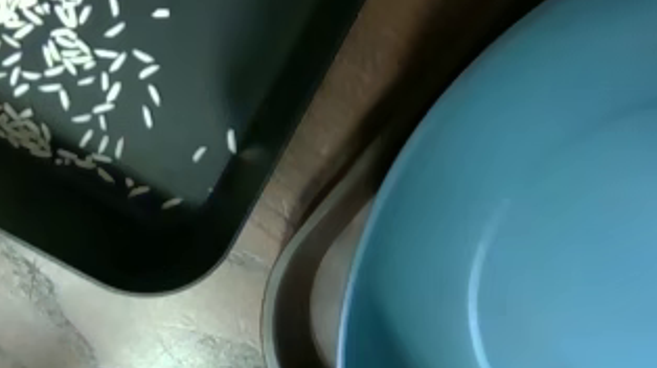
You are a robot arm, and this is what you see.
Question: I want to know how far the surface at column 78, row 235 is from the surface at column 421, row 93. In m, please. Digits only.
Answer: 0.11

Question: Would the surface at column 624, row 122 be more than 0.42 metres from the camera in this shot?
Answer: no

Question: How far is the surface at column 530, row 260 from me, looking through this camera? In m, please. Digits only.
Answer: 0.21

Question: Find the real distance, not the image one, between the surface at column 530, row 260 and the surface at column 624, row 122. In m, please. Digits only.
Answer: 0.05

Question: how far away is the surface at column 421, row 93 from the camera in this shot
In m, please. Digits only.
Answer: 0.20

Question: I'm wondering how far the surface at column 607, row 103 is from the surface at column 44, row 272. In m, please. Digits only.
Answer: 0.17

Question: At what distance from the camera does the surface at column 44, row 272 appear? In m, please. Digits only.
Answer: 0.21

